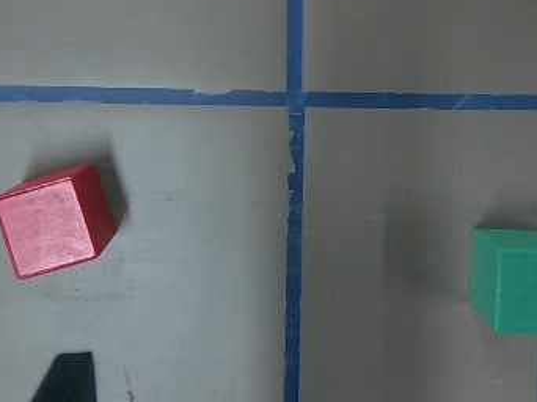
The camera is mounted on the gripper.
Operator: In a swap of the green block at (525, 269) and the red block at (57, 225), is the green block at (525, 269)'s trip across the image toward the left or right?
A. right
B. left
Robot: B
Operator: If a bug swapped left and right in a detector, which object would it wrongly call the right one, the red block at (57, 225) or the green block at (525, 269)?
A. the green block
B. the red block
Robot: B
